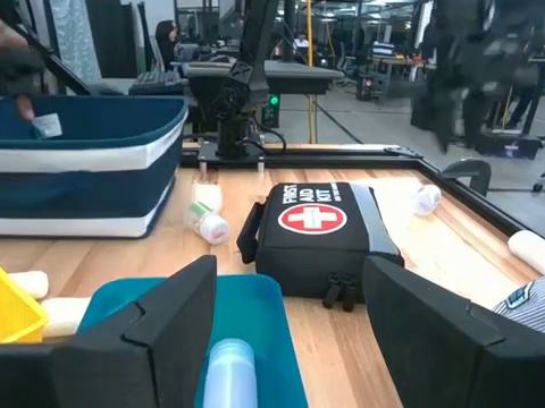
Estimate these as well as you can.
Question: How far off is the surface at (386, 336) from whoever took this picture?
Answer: About 9.2 centimeters

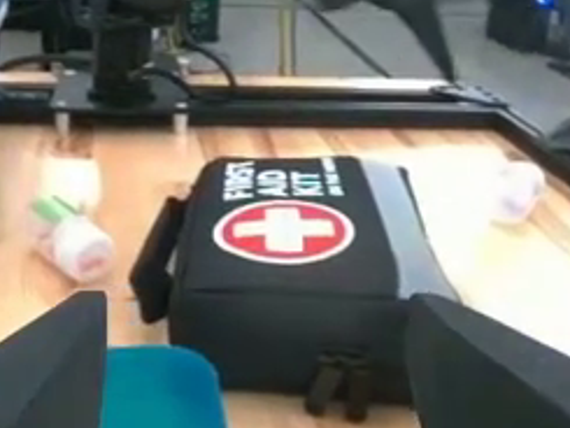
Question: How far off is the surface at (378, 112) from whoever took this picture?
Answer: About 73.7 centimeters

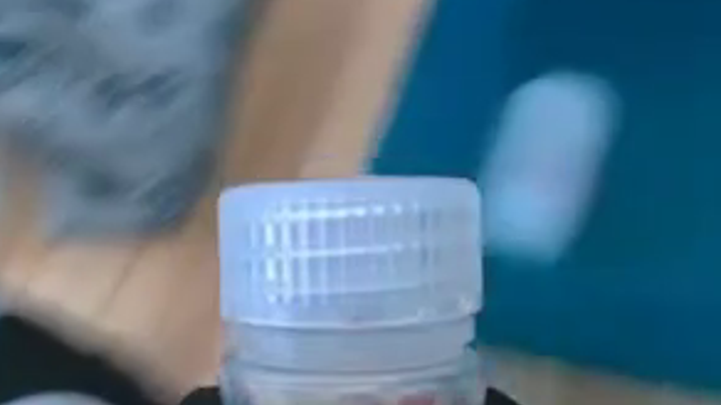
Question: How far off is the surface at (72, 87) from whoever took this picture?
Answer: About 27.2 centimeters

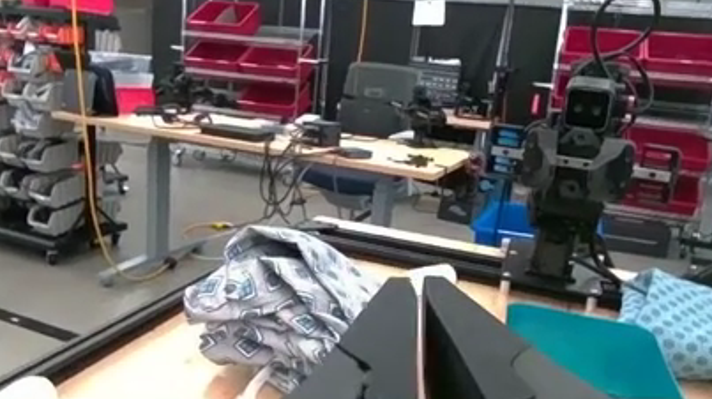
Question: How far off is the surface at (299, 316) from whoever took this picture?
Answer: About 45.0 centimeters

